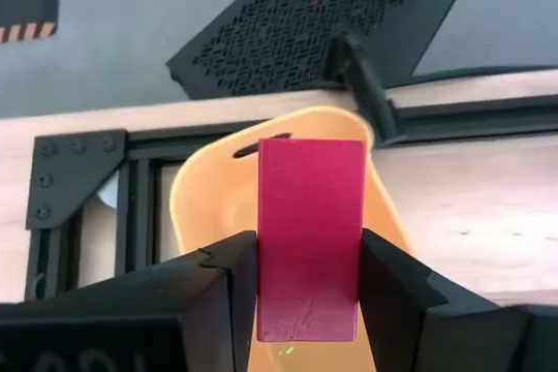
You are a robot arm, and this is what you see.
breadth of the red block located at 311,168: 29 millimetres
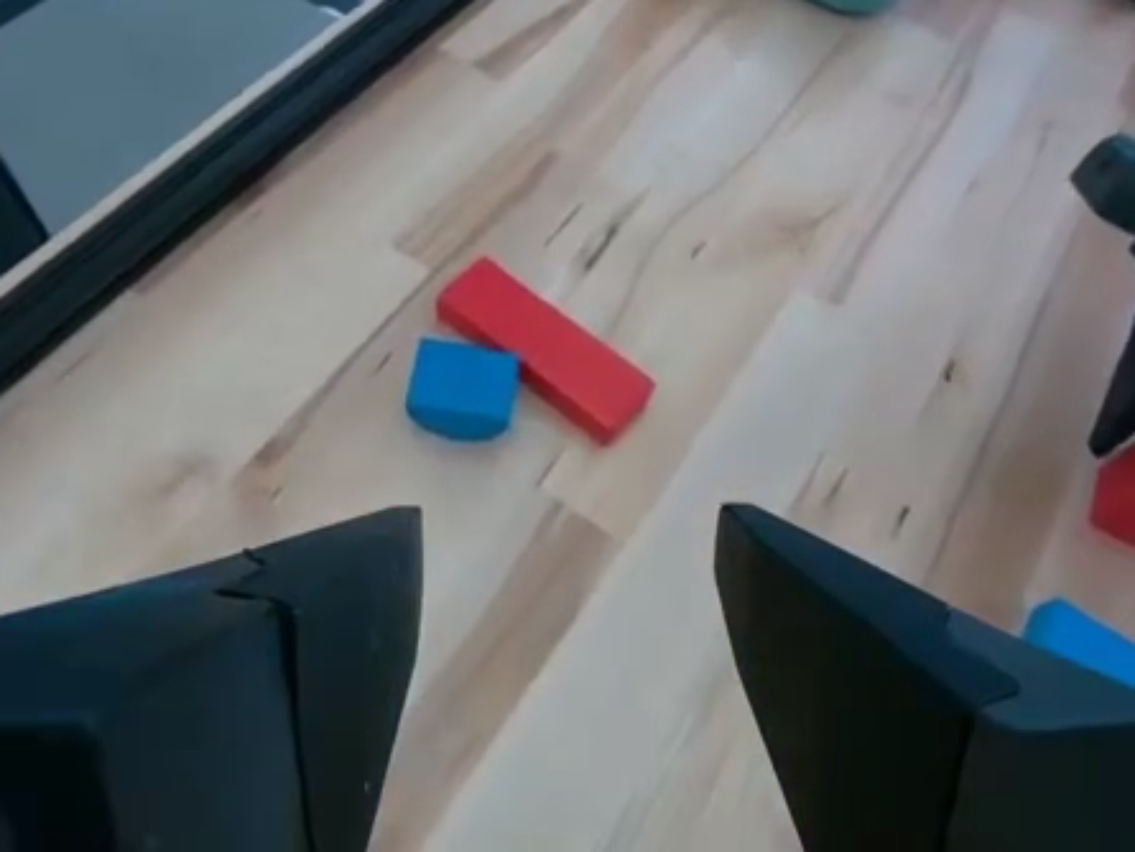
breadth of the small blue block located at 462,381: 38 millimetres
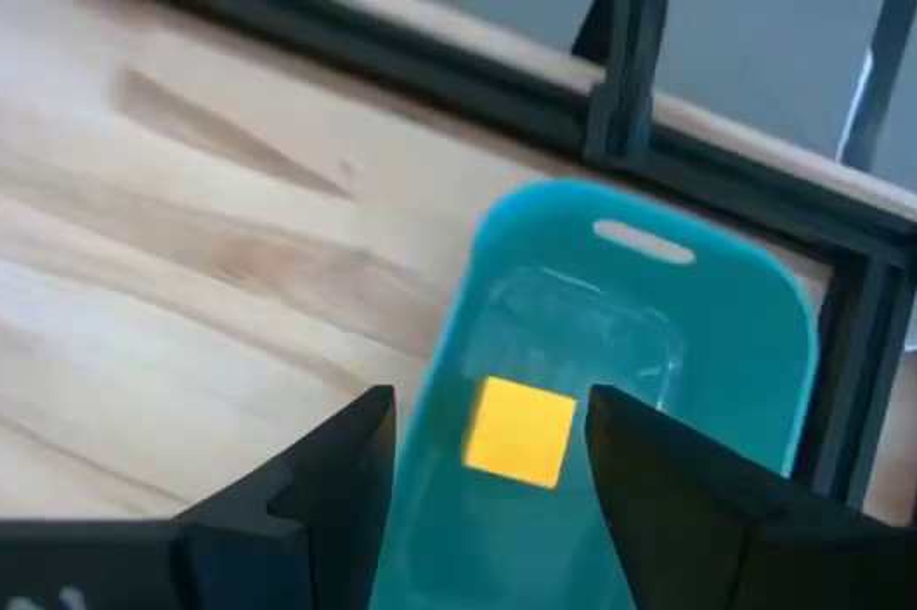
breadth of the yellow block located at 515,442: 32 millimetres
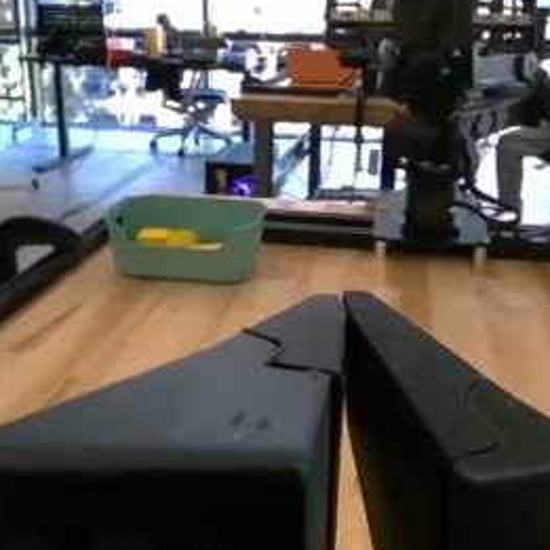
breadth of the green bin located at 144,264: 147 millimetres
